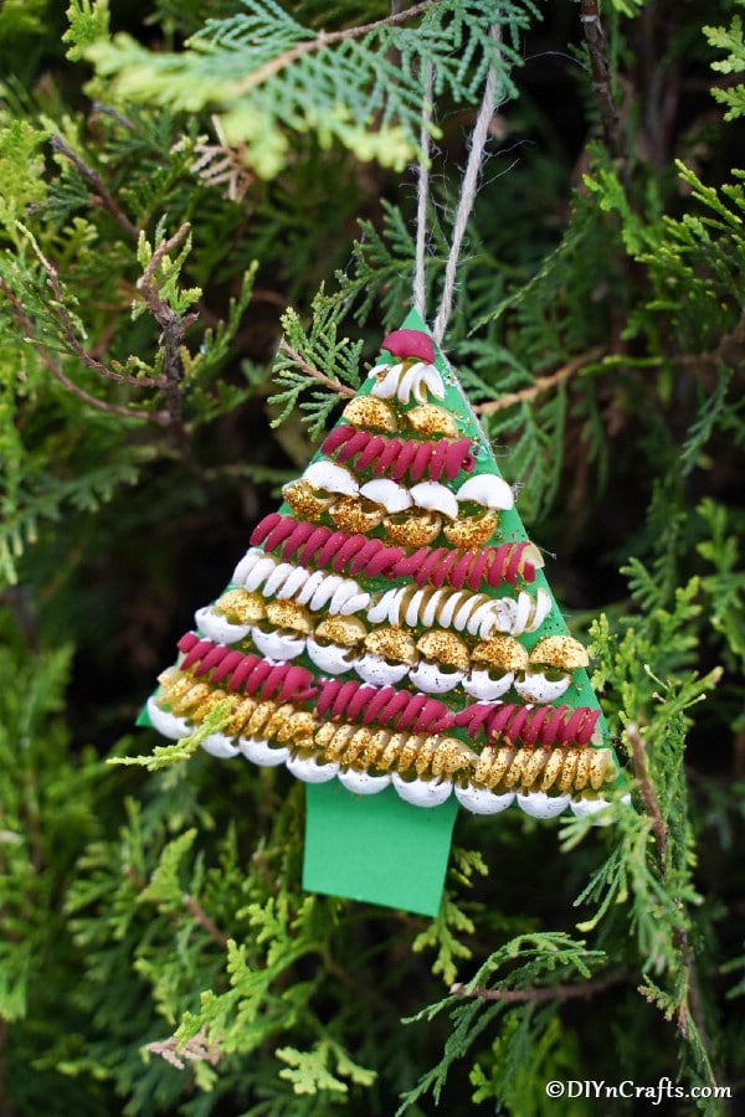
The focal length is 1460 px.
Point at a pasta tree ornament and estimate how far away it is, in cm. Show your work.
Position in the image: (395, 644)
Opposite edges: (385, 341), (410, 907)
Apparent size = √((410 − 385)² + (907 − 341)²) = 567 px
Real size ≈ 14.5 cm
Depth = focal length × real size / apparent size = 1460 × 14.5 / 567 = 37.3 cm
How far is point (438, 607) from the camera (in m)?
0.368
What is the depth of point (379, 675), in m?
0.374
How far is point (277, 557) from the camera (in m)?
0.382
